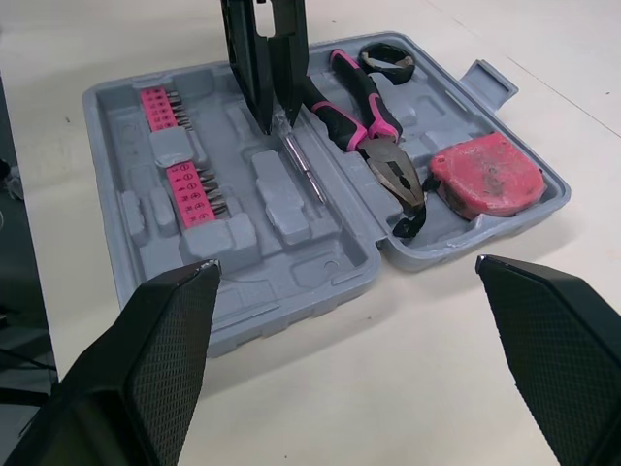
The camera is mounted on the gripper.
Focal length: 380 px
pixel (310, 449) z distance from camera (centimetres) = 15.0
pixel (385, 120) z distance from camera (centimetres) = 24.3
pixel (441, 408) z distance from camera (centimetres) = 16.3
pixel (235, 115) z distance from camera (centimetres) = 25.3
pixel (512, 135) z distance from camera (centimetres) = 24.0
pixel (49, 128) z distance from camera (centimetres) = 24.8
